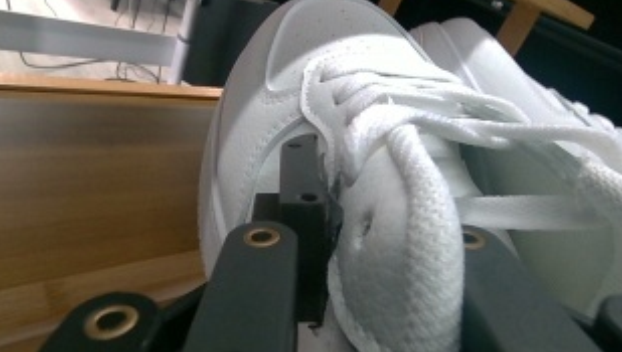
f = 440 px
- Distance of the surface at x=9, y=61 from the lens? [millimetres] A rough figure will do. Leave out the unit.
= 1833
- Not the pixel distance, the real one: how far is the surface at x=429, y=218 from the surface at x=363, y=322? [millimetres] A rough figure will do. Leave out the unit.
= 21
- Report the depth value at the surface at x=355, y=336. [millimetres] A rough figure will do. Leave out the unit.
= 73
- Which is the closer of the two, the surface at x=429, y=218 or the surface at x=79, y=87?
= surface at x=429, y=218
- please estimate depth for the surface at x=11, y=25
[millimetres] A rough figure will do. Leave out the unit.
= 1539
- How far off is the surface at x=77, y=220 from whoever took this picture? [millimetres] A rough figure will do. Leave out the unit.
= 232
